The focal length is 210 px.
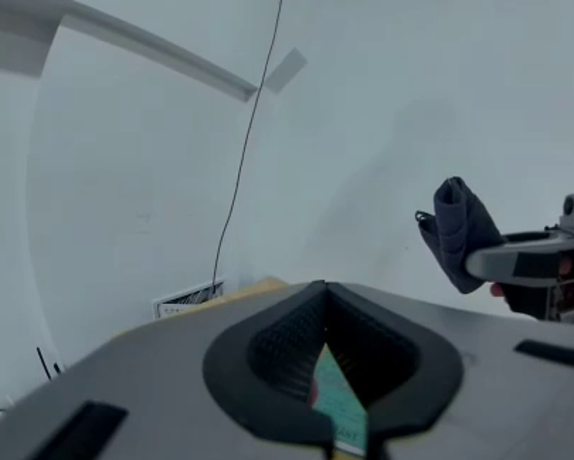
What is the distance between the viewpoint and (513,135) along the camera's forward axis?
35.8cm

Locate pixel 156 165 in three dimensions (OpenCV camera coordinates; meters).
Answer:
(-0.396, -0.174, 0.588)

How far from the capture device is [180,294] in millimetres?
778

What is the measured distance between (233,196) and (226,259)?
10.32 inches

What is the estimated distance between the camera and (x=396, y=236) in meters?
0.624

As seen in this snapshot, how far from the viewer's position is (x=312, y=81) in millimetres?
694

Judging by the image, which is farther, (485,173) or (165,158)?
(165,158)

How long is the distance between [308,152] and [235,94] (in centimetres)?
36.5

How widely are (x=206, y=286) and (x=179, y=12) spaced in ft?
3.057

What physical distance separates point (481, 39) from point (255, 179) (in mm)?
1007

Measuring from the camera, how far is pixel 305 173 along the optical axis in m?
0.776

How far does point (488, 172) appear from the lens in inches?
16.87

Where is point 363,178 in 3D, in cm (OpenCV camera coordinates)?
(24.9, -16.4, 65.2)

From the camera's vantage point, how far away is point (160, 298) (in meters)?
0.715

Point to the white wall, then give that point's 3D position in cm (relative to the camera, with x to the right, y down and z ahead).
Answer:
(152, 185), at (-40.7, -11.6, 59.9)

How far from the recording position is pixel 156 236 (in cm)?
65.7

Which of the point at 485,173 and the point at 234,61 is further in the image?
the point at 234,61
